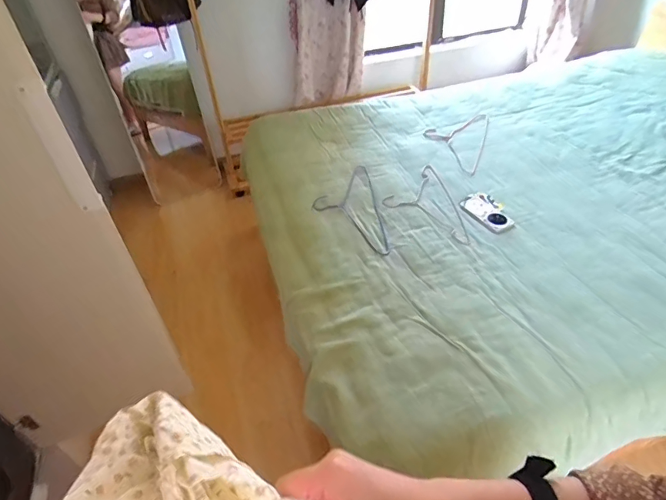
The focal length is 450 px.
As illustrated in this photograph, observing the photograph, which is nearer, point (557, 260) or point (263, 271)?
point (557, 260)

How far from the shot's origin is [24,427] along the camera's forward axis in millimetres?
1118

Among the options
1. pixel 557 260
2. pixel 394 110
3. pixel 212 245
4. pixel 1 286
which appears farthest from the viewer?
pixel 212 245

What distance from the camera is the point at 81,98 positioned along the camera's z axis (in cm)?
212.5

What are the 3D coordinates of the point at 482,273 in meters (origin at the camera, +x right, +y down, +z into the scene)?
(0.394, 0.062, 1.195)

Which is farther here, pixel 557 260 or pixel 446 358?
pixel 557 260

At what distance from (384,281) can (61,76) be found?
72.22 inches

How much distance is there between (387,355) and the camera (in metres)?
0.994

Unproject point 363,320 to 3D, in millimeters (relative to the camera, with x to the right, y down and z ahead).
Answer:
(71, 165, 1065)

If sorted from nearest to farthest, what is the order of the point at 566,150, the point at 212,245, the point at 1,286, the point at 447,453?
the point at 447,453, the point at 1,286, the point at 566,150, the point at 212,245

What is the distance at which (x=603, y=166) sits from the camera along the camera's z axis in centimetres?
153.1

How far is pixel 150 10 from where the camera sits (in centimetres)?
183.8

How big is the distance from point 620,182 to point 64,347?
1685mm

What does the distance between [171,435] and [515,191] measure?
1.343m

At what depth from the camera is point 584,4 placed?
2.139 m

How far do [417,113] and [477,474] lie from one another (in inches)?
54.76

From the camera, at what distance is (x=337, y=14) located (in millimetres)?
2304

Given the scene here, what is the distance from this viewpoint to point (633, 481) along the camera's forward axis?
348 mm

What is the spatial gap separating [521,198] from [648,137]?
26.91 inches

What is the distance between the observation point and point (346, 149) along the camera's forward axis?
1.662 metres

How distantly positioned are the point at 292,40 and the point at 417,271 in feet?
5.414

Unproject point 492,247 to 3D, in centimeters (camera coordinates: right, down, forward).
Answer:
(44.5, -0.8, 126.6)
